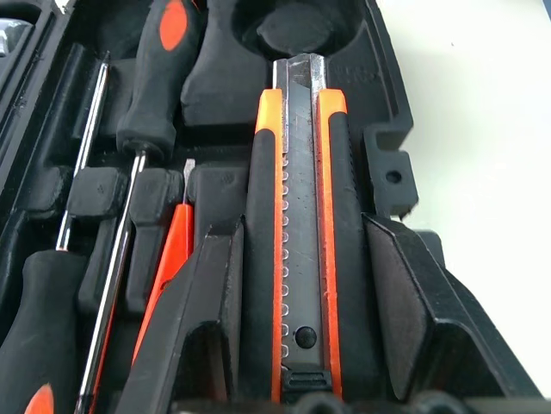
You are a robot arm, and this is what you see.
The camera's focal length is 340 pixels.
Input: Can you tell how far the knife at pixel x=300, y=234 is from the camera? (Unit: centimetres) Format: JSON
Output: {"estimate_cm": 9.2}
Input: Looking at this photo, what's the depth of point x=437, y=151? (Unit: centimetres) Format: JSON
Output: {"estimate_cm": 14.2}
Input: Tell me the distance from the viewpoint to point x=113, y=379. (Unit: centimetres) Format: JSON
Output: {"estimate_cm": 10.1}
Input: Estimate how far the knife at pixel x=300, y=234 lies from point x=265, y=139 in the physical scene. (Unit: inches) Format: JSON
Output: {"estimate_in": 1.2}
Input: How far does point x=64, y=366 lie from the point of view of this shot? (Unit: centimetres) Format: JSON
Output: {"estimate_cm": 9.8}
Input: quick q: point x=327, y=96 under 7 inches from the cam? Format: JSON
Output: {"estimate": true}
